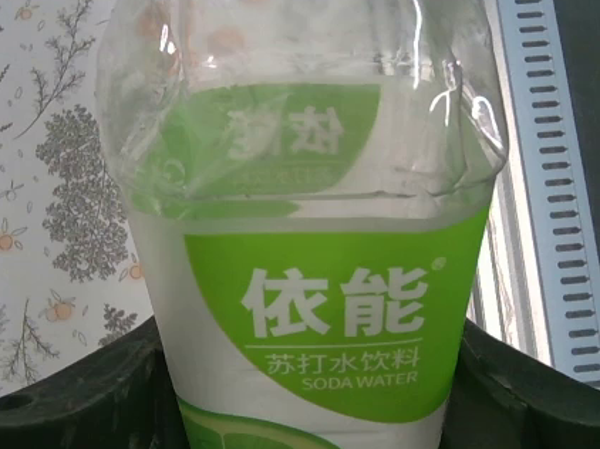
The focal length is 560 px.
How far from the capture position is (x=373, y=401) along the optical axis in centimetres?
8.9

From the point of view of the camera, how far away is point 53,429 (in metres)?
0.06

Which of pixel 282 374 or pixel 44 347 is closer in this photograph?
pixel 282 374

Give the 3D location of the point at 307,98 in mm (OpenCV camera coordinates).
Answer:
(1, -16, 69)

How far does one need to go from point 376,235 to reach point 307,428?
0.04m

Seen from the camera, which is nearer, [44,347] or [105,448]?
[105,448]

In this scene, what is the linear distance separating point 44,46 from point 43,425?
0.39 meters

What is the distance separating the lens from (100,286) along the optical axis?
1.191 feet

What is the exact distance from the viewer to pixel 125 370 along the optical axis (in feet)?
0.30

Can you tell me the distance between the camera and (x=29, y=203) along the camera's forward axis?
373mm

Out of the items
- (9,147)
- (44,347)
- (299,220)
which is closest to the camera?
(299,220)

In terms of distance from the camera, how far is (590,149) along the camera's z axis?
14.73 inches

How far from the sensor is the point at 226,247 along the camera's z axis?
2.91 inches

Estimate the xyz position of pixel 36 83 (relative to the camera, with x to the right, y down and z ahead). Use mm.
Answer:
(-183, -98, 388)

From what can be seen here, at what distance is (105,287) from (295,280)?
0.32 meters

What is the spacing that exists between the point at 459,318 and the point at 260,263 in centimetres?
3.4

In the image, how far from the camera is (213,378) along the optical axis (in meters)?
0.09
